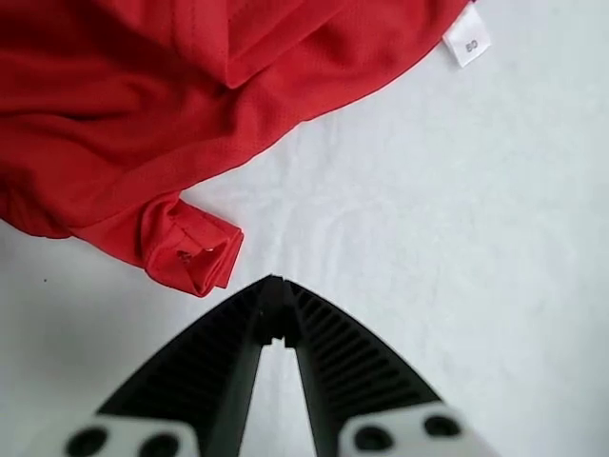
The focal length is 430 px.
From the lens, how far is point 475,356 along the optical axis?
213mm

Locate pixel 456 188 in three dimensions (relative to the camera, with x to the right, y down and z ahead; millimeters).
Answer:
(64, -17, 183)

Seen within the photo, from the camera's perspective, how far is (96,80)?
0.163 m

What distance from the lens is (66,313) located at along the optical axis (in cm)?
20.8

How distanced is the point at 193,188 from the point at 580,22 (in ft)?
0.539

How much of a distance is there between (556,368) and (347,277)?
116 millimetres

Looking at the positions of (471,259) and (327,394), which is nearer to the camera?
(327,394)

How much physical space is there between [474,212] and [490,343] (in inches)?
2.70

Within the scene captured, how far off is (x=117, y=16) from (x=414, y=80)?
0.107 metres

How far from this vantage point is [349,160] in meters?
0.180

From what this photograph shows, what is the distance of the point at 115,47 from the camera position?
0.515 feet

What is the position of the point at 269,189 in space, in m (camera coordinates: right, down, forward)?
(-0.015, -0.017, 0.185)

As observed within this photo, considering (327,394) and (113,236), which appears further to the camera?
(113,236)

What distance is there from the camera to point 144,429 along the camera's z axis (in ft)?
0.242

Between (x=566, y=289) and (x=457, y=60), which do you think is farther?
(x=566, y=289)

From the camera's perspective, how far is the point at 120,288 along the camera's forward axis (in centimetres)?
20.3

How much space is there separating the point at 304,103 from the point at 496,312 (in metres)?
0.133

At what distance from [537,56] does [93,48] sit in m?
0.167

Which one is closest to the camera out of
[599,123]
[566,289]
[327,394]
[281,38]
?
[327,394]

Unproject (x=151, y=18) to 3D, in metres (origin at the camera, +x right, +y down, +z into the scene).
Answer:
(-0.049, -0.067, 0.137)

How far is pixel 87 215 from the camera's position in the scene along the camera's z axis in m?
0.151

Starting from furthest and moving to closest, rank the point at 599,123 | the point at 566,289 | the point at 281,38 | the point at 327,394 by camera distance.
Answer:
the point at 566,289 > the point at 599,123 > the point at 281,38 > the point at 327,394

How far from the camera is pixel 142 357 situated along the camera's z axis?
217 millimetres
